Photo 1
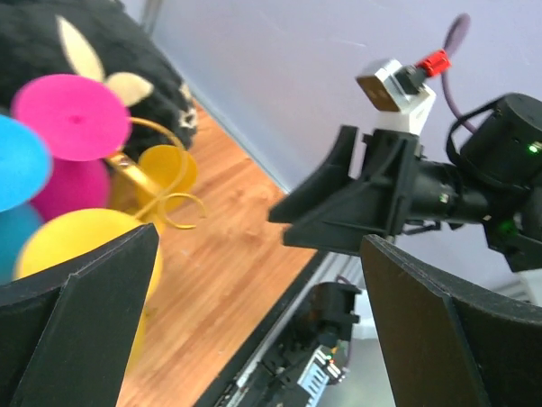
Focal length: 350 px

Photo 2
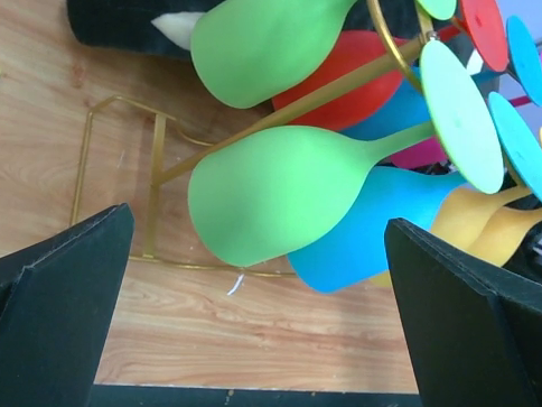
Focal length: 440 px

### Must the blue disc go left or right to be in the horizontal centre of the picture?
Left

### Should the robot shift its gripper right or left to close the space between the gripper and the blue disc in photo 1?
Left

